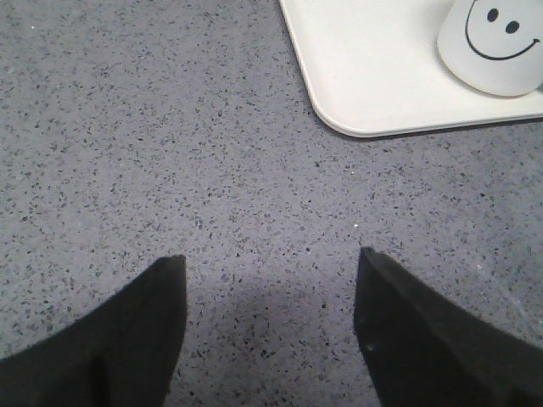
[INFO] sideways alignment to the mug at pixel (496, 47): Right: 15.3 cm
[INFO] fingertip plane to the mug at pixel (496, 47): 19.7 cm
[INFO] EE-frame vertical error the mug at pixel (496, 47): Up: 6.0 cm
